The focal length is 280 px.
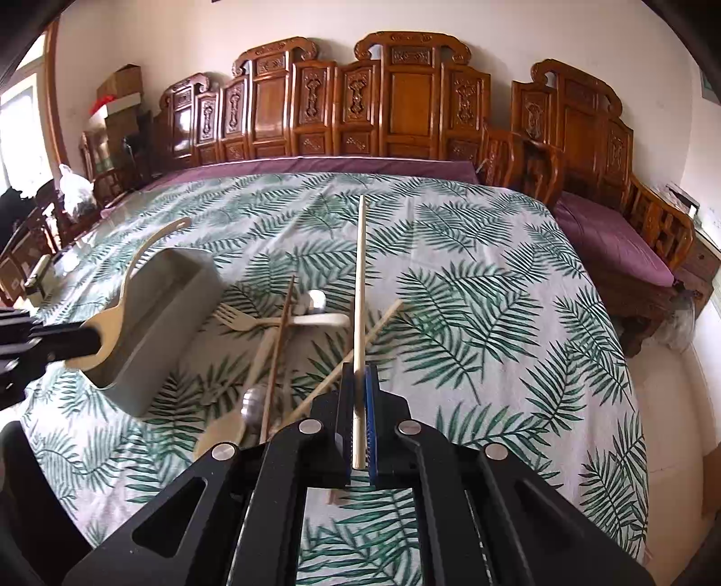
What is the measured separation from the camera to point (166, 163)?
1.402 metres

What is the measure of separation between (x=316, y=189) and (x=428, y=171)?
23.42 inches

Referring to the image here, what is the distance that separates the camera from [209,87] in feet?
3.552

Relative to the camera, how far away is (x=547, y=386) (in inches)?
8.38

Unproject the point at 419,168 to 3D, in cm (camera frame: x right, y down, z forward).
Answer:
(23.6, -52.5, 96.9)

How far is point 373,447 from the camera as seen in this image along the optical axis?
7.5 cm

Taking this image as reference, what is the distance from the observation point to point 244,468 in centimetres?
6.6

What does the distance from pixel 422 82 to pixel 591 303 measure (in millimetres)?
1140

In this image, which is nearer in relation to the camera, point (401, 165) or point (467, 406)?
point (467, 406)

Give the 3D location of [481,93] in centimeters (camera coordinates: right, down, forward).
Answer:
(52.5, -90.7, 84.9)

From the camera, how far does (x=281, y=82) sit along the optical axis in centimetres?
102.2

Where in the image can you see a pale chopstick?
(359, 280)

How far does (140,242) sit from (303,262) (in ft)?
1.362

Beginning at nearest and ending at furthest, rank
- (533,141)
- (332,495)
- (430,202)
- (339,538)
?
1. (339,538)
2. (332,495)
3. (430,202)
4. (533,141)

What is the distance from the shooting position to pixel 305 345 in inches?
10.38

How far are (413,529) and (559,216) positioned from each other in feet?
2.820

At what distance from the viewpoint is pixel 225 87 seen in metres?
1.076

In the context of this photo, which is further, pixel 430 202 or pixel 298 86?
pixel 298 86
